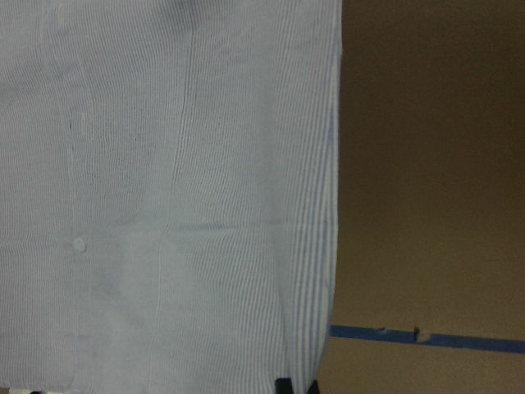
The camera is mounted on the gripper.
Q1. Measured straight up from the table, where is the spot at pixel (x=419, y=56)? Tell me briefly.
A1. The spot at pixel (x=419, y=56) is 0.0 inches above the table.

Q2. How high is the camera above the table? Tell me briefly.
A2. The camera is 11.8 inches above the table.

